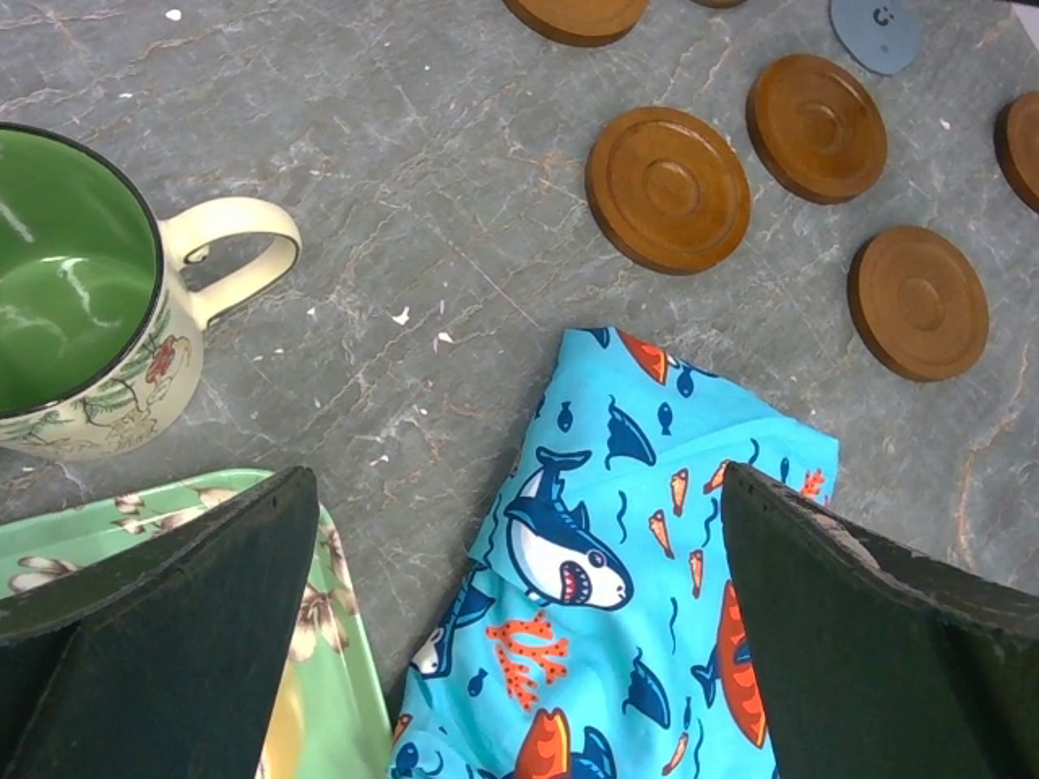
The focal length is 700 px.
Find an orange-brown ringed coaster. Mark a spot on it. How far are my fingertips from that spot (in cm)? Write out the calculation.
Where the fingertips would meet: pixel (514, 479), depth ≈ 14.9 cm
Orange-brown ringed coaster: pixel (668, 193), depth ≈ 43.3 cm
Forward = object depth − fingertip depth = 43.3 − 14.9 = 28.4 cm
Right of the fingertips ≈ 9.1 cm
Down from the fingertips ≈ -14.1 cm
Distance = √(forward² + right² + down²) = √(28.4² + 9.1² + (-14.1)²) = 33.0 cm
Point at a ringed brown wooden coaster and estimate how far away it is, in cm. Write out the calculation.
Position in the image: (916, 296)
Edges: (882, 232), (954, 376)
Size in the image = √((954 − 882)² + (376 − 232)²) = 161 px
Actual size ≈ 10.8 cm
Depth = focal length × actual size / size in the image = 700 × 10.8 / 161 = 47.0 cm
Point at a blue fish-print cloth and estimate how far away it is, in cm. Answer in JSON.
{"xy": [582, 680], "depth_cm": 32.8}
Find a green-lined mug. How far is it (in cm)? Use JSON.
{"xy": [18, 320], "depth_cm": 31.1}
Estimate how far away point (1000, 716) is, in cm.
6.1
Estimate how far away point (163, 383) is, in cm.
27.6
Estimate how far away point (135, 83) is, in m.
0.36
